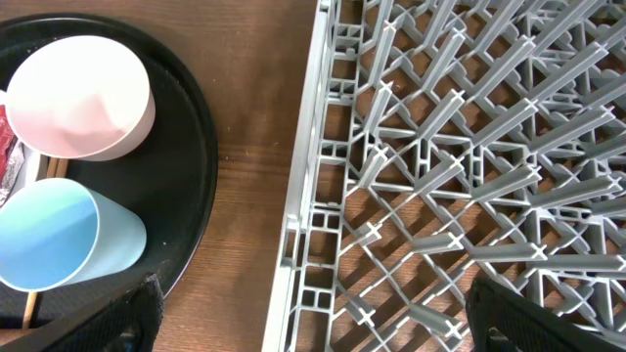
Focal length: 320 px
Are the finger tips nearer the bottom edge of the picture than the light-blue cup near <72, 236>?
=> yes
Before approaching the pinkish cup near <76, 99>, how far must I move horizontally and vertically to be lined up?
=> 9.6 inches to the left / 0.3 inches up
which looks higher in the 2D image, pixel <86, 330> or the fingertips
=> the fingertips
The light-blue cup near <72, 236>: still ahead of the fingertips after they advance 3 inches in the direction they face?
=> yes
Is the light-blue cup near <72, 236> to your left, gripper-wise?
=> yes
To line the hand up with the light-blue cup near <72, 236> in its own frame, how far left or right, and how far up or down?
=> 8.1 inches to the left / 3.5 inches down
